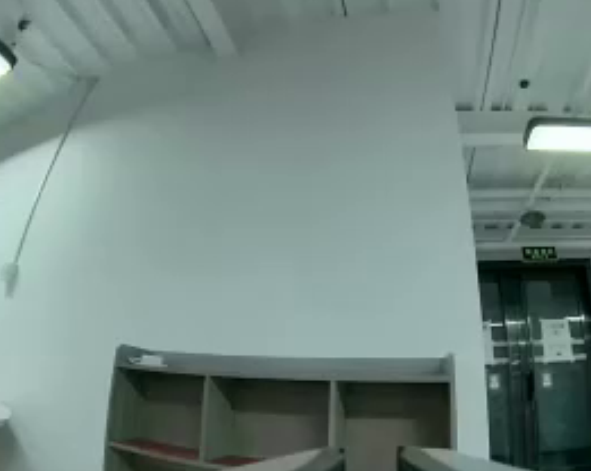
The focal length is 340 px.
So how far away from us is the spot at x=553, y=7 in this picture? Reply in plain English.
4.0 feet, roughly.
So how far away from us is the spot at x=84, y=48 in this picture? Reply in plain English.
6.2 feet, roughly.
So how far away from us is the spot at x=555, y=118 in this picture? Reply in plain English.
4.4 feet, roughly.
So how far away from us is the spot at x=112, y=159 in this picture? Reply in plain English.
5.1 feet, roughly.
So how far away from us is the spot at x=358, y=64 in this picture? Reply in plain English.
4.4 feet, roughly.
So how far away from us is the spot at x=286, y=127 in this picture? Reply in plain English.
4.1 feet, roughly.
